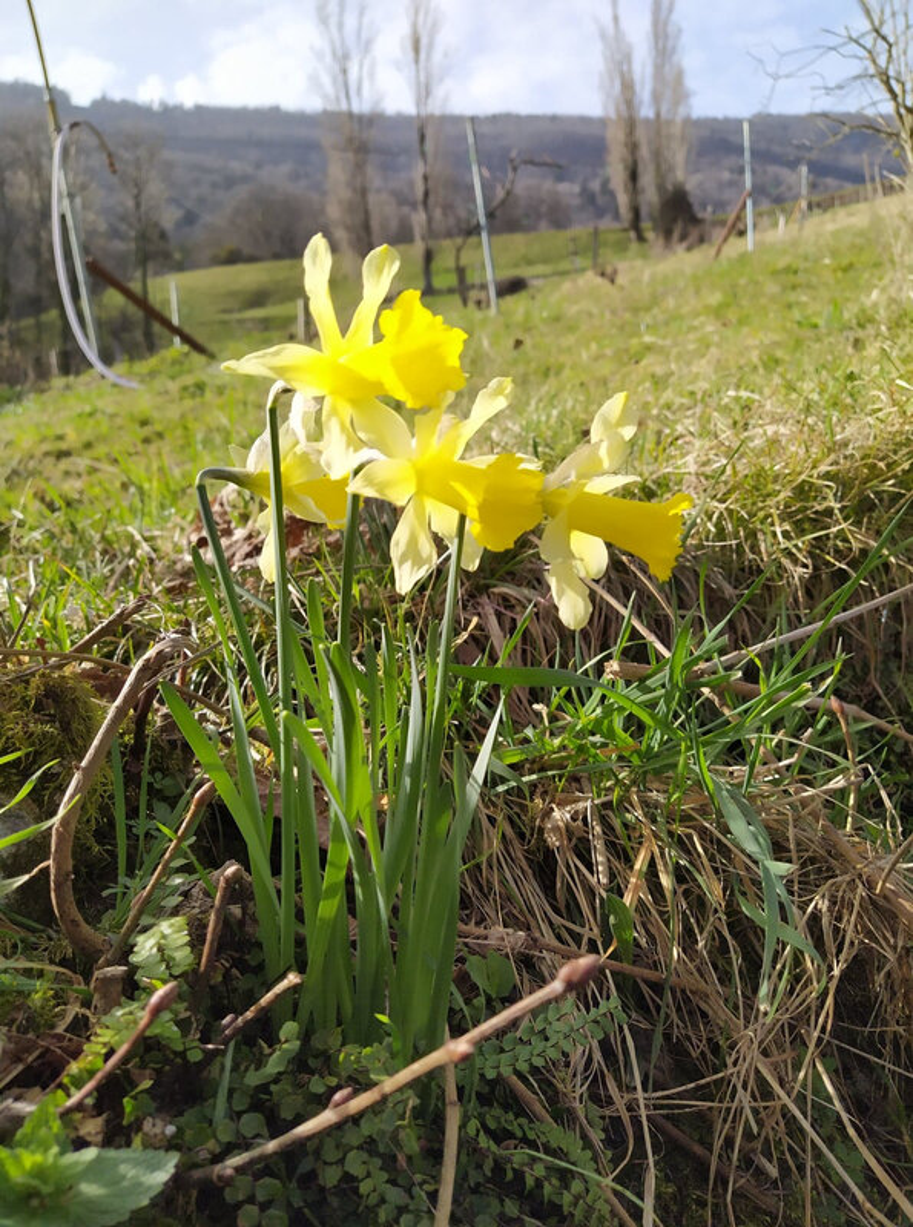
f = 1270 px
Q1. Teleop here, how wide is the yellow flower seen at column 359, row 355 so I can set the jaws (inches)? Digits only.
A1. 3

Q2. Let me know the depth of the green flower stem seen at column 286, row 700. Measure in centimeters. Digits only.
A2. 53

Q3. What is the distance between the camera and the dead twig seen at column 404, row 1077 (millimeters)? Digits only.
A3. 485

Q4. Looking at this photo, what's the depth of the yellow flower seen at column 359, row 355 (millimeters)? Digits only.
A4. 498

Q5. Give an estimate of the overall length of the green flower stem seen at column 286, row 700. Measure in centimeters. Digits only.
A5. 23

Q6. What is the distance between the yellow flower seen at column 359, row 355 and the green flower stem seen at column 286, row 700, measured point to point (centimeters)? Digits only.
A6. 14

